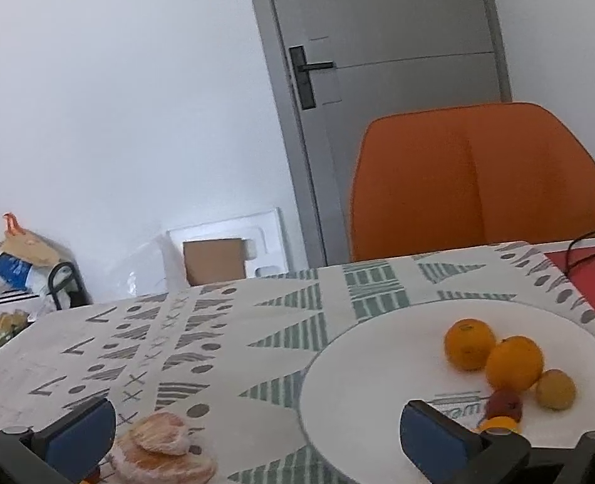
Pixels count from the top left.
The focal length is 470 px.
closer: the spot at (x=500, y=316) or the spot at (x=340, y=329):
The spot at (x=500, y=316)
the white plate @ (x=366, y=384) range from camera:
0.308 m
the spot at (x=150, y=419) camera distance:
0.306 m
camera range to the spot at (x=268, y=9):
1.554 m
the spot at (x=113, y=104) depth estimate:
1.694 m
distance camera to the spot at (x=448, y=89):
1.605 m
